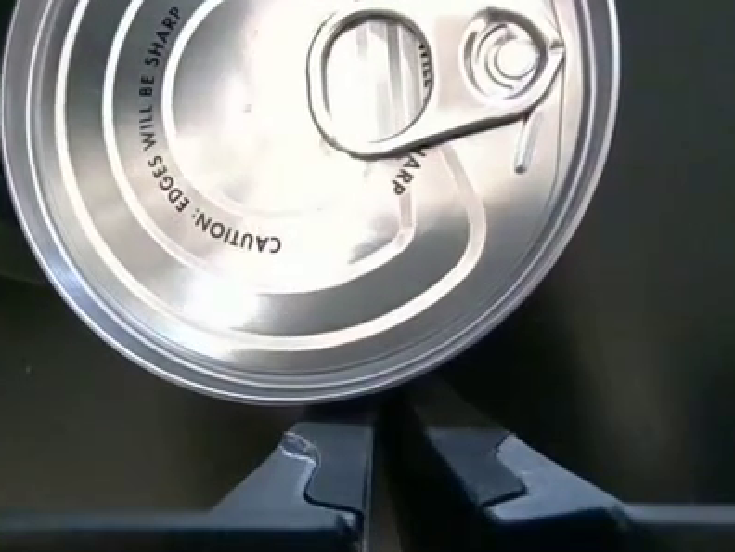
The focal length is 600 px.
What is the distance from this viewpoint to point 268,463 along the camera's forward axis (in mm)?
67

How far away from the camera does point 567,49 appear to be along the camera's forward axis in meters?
0.092

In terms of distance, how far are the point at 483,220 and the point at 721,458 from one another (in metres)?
0.057

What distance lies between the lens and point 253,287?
3.96 inches

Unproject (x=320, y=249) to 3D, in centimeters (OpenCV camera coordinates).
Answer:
(-0.8, -0.4, 9.9)

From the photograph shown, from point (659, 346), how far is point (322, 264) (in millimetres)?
60

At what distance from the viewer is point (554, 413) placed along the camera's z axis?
0.107 metres

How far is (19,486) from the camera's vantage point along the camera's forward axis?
0.410 feet

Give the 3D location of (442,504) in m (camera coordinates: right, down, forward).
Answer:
(0.009, 0.026, 0.069)

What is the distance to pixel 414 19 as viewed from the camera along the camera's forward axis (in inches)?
3.76

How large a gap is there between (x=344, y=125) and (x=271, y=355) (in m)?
0.039

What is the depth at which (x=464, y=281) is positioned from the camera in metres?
0.095

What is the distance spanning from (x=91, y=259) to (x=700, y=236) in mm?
104

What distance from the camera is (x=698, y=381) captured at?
0.104 metres

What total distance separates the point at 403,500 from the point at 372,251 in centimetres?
3.8

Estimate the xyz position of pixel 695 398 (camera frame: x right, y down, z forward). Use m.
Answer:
(0.055, 0.021, 0.104)

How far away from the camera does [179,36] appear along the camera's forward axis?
0.334 feet

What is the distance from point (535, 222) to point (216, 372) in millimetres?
56
